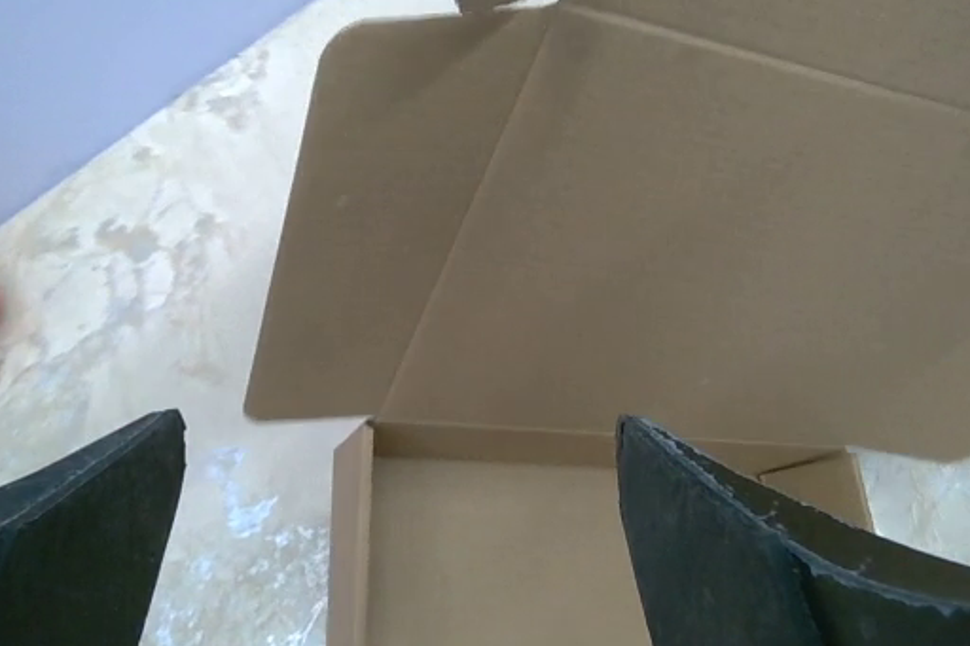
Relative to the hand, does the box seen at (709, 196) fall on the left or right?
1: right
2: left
1
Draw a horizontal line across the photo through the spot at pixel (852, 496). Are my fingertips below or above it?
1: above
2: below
1
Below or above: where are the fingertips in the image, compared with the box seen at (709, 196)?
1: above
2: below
2
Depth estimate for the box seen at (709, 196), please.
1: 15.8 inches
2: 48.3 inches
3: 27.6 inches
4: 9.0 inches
4
